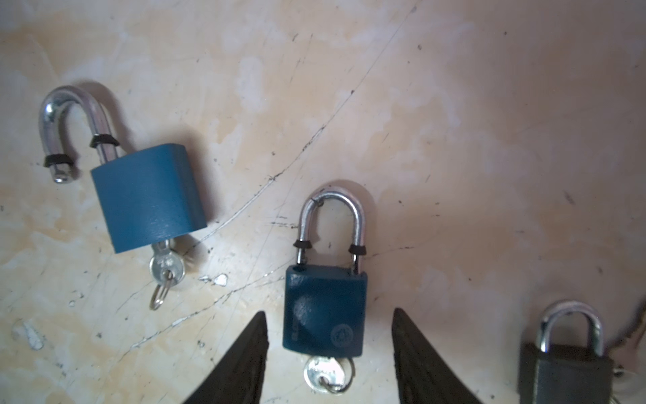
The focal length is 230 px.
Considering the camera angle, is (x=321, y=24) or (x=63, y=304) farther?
(x=63, y=304)

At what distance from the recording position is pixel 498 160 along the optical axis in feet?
0.338

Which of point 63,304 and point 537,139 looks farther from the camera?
point 63,304

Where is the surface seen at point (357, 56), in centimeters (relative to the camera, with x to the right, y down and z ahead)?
(1.4, -6.1, 10.5)

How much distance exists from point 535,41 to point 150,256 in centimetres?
20.8

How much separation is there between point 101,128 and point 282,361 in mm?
140

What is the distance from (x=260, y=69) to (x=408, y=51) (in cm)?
6.9

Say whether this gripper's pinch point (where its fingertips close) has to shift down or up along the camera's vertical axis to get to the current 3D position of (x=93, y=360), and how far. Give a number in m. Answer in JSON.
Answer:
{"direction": "down", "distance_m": 0.035}

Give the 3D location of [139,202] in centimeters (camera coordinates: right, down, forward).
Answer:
(-8.4, 0.2, 10.1)

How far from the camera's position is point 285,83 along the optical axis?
0.355ft

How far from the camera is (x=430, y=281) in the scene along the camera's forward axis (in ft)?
0.358

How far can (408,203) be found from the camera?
108 mm

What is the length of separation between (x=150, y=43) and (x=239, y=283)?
0.121 meters

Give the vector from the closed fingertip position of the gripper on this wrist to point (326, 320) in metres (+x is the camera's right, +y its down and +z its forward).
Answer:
(0.001, 0.001, 0.006)

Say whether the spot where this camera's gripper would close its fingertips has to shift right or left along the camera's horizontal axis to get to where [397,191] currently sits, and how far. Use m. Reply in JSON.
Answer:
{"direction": "right", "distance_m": 0.035}

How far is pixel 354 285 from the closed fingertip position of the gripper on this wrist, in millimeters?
20

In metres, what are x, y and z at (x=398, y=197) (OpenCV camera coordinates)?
(0.034, 0.000, 0.108)

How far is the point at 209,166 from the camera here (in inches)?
4.48

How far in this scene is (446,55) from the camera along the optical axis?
10.2cm

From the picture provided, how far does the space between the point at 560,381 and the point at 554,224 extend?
2.48 inches

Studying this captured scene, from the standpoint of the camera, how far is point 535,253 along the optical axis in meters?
0.105

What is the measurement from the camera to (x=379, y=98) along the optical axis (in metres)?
0.105

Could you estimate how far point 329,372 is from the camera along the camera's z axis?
0.361 feet

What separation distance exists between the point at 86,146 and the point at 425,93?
0.569ft
